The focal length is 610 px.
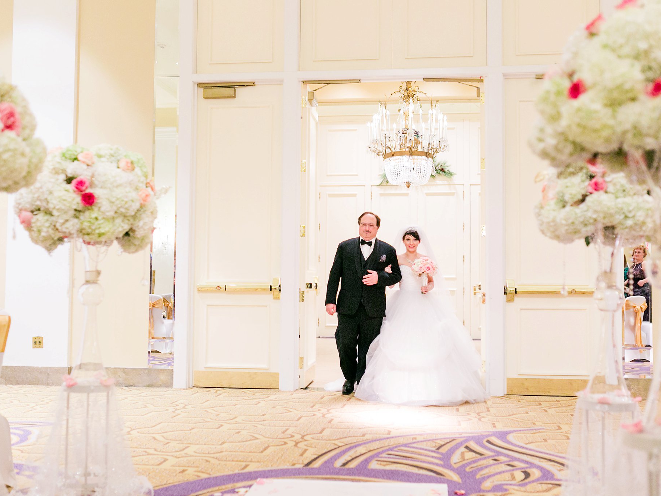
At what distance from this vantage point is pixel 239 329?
6.03 metres

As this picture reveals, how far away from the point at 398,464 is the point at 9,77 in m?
5.59

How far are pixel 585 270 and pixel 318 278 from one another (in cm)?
644

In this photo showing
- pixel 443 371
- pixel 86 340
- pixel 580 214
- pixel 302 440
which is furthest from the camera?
pixel 443 371

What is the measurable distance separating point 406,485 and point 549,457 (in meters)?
1.08

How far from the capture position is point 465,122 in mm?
11824

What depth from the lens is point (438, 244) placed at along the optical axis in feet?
37.8

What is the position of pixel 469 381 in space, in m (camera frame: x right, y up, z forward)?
(1.24, -1.19, 5.43)

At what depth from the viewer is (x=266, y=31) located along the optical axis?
6.15m

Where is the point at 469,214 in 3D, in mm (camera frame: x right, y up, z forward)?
(2612, 630, 11504)

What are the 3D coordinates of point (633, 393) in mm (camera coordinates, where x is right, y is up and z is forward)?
(2810, -1349, 5639)

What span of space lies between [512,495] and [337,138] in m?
9.63

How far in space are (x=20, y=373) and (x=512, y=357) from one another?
483 centimetres

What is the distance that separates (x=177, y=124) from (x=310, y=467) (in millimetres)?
4009

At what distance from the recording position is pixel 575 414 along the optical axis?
259 cm

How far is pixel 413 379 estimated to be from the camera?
5.43 m

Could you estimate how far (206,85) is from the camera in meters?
6.20

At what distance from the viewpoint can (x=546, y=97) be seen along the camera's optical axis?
1.68 metres

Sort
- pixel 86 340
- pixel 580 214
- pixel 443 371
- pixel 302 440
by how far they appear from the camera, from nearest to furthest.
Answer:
1. pixel 580 214
2. pixel 86 340
3. pixel 302 440
4. pixel 443 371

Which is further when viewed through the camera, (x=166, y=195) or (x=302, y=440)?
(x=166, y=195)

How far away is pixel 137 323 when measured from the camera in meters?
6.14

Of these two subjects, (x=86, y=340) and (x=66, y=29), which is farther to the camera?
(x=66, y=29)
